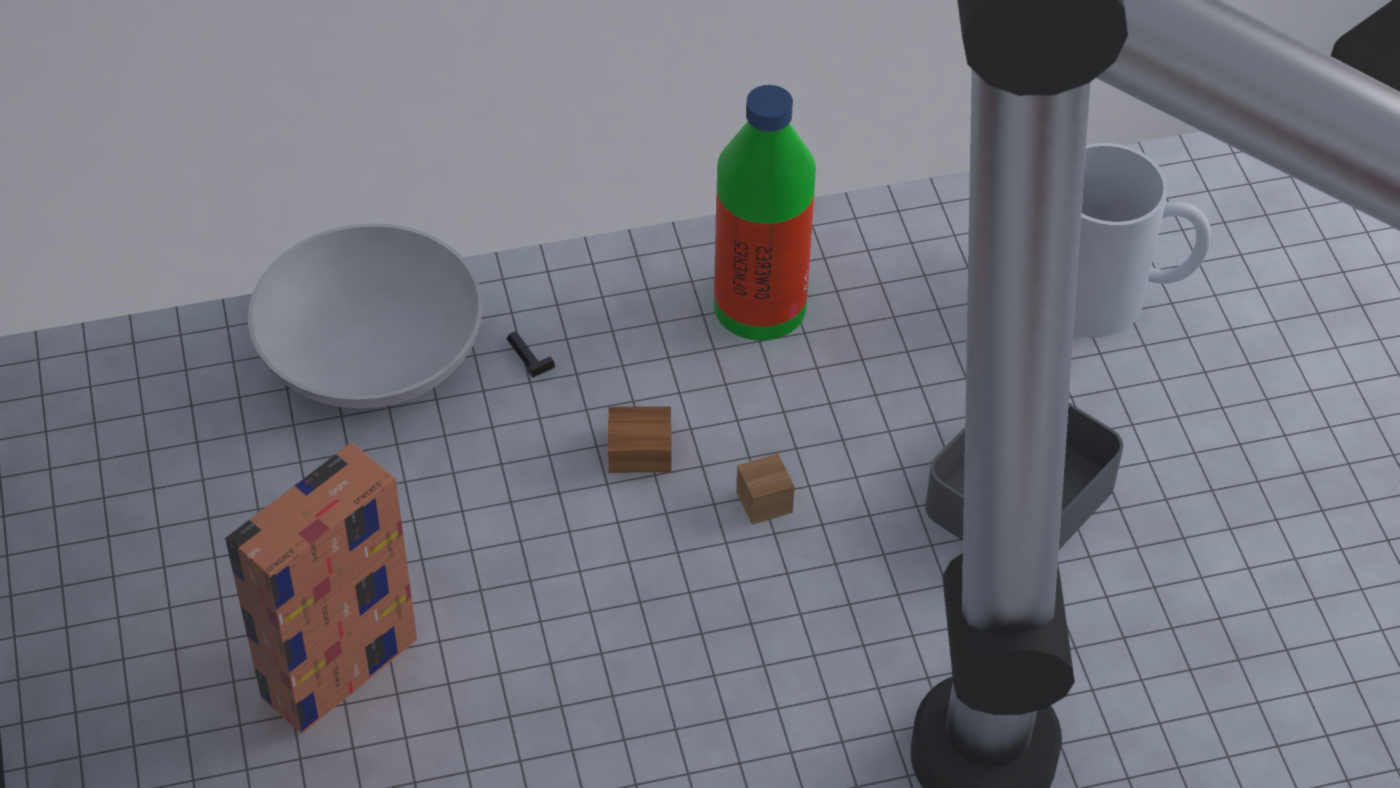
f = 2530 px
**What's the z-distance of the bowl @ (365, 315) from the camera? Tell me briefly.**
About 5.8 feet.

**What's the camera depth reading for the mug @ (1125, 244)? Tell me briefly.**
5.6 feet from the camera.

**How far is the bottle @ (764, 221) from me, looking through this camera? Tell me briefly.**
5.5 feet from the camera.

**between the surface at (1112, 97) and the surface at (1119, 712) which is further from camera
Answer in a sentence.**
It would be the surface at (1112, 97).

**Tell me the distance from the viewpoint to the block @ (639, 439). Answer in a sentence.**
It's 5.5 feet away.

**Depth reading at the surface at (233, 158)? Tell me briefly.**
About 10.2 feet from the camera.

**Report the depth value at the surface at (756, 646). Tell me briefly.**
5.2 feet.

